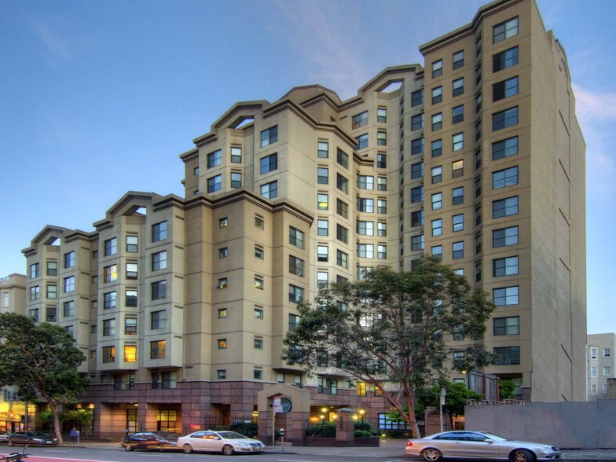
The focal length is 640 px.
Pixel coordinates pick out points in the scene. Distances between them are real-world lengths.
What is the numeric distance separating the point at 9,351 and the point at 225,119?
31.4 m

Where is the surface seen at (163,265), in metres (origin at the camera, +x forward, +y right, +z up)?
(53.73, -12.30, -2.97)

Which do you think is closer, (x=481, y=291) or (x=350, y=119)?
(x=481, y=291)

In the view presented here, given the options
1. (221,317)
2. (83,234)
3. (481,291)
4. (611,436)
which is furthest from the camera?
(83,234)

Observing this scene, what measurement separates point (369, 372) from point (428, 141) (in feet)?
112

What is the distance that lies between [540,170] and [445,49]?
52.5 ft

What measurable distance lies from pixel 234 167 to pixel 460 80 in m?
23.5

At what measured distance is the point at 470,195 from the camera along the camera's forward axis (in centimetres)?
5914

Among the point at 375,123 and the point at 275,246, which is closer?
the point at 275,246

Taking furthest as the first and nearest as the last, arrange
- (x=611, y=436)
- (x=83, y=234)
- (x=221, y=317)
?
(x=83, y=234) > (x=221, y=317) > (x=611, y=436)

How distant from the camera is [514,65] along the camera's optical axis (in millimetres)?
56917

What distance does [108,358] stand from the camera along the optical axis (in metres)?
55.1

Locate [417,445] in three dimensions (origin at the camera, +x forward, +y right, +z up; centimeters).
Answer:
(2713, 464, -907)

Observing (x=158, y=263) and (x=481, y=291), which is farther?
(x=158, y=263)

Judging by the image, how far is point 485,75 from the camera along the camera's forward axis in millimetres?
58482

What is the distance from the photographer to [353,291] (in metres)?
36.8

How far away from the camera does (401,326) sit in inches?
1321

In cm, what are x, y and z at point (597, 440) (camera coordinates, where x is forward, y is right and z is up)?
(2831, 1269, -918)

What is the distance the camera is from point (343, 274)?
63.8 meters

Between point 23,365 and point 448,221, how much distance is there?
38.4 metres

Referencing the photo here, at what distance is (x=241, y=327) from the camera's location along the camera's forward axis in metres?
50.3

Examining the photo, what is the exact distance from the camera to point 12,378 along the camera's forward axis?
48.0 m

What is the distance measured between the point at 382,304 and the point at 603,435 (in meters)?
12.3
